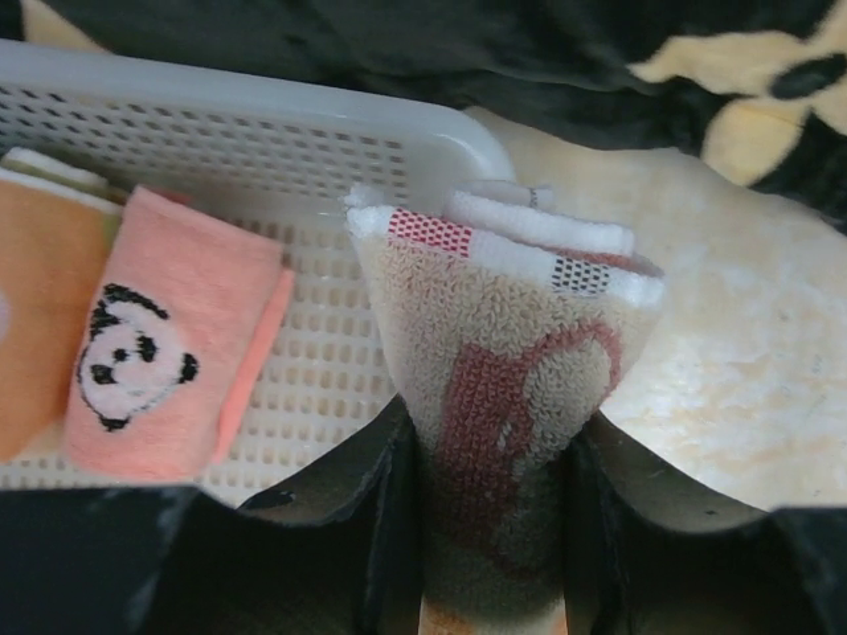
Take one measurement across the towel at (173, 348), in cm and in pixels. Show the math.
True span ≈ 8.1 cm
Endpoints: (90, 320), (255, 376)
Span in the image = √((255 − 90)² + (376 − 320)²) = 174 px
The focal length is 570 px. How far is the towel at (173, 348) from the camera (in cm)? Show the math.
Distance = focal length × true span ÷ span in the image = 570 × 8.1 ÷ 174 = 26.5 cm
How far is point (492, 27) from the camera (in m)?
0.207
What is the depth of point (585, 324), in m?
0.094
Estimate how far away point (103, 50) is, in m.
0.229
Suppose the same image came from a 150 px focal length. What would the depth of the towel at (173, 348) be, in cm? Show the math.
Distance = focal length × true span ÷ span in the image = 150 × 8.1 ÷ 174 = 7.0 cm
